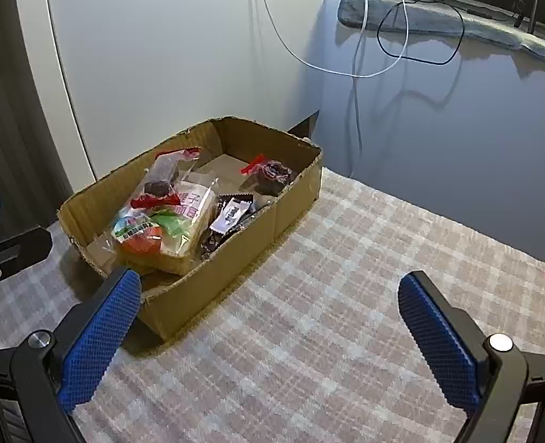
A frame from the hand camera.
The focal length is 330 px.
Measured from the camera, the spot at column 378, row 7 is 59 centimeters away.
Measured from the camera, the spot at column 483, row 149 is 64 centimeters away.
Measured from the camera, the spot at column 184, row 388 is 23 centimeters away.
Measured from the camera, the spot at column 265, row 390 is 23 centimeters away.
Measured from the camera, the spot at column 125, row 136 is 42 centimeters away.
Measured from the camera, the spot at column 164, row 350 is 25 centimeters away.
